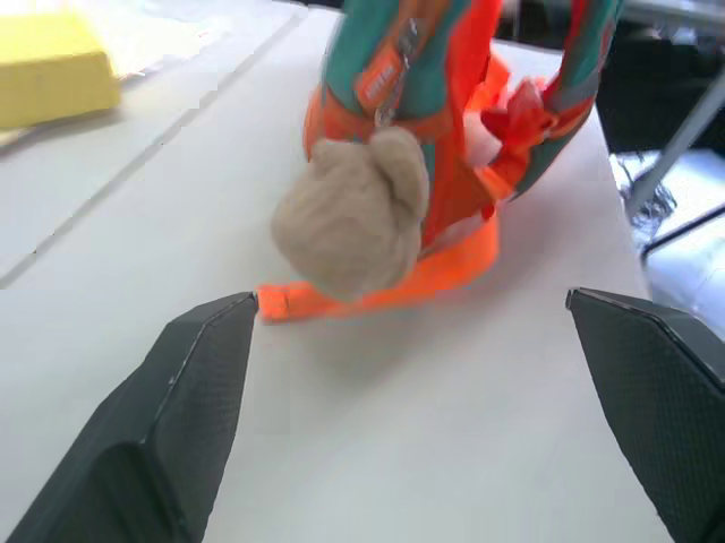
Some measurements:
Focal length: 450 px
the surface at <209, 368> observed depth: 72 mm
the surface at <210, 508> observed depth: 69 mm
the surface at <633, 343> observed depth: 78 mm
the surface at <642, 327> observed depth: 76 mm
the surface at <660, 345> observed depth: 70 mm
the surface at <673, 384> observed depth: 67 mm
